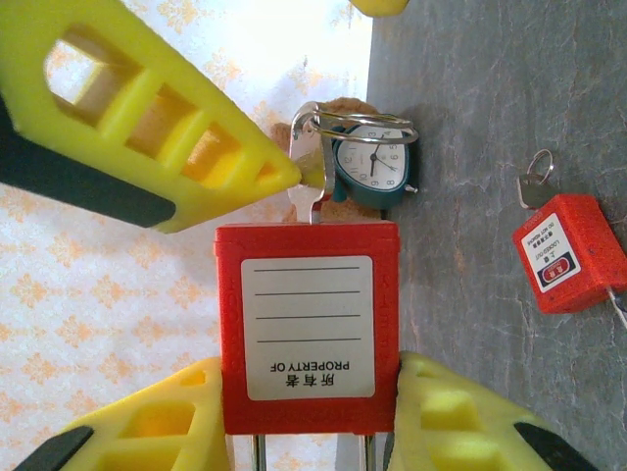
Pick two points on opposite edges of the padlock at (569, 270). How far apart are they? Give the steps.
Real size ≈ 5.5 cm
Edges: (569, 194), (569, 312)
Size in the image = 312 - 194 = 118 px
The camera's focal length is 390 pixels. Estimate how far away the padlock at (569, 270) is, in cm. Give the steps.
Distance = focal length * real size / size in the image = 390 * 5.5 / 118 = 18.2 cm
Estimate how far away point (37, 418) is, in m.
0.669
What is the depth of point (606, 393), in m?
0.172
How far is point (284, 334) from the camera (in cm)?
7.6
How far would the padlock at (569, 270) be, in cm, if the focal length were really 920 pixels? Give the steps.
Distance = focal length * real size / size in the image = 920 * 5.5 / 118 = 42.9 cm
